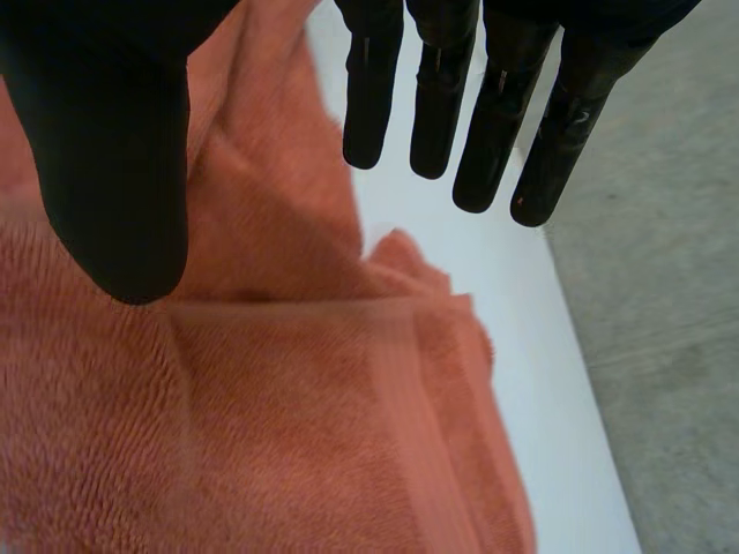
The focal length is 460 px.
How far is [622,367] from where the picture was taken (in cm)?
53.6

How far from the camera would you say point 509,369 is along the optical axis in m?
0.407

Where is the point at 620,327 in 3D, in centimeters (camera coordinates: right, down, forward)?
(31.2, 6.6, 55.2)

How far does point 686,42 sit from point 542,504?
0.628m

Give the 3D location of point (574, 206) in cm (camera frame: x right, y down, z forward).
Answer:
(29.8, -9.6, 64.6)

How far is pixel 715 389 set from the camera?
18.45 inches

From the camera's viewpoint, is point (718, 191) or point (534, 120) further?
point (534, 120)

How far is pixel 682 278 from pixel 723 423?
6.27 inches

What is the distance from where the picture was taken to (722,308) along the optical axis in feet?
1.596

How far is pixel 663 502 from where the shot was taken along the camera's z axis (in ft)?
1.540

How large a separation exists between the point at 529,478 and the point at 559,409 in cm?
12.2

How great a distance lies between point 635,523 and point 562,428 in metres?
0.155

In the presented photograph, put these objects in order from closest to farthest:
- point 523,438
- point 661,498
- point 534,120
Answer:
point 523,438
point 661,498
point 534,120

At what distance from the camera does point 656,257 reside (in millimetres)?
549

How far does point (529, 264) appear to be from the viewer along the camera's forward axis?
0.568 meters

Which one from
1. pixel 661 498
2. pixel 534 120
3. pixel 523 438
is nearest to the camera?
pixel 523 438

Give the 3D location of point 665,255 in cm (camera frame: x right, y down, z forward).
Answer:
(36.0, -2.1, 54.1)

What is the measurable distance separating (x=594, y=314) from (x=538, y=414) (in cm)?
22.8

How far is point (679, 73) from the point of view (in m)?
0.600

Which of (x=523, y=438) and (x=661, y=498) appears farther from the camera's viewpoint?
(x=661, y=498)

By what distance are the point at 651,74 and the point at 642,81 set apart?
0.043 feet

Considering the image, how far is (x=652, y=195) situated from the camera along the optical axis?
1.883ft
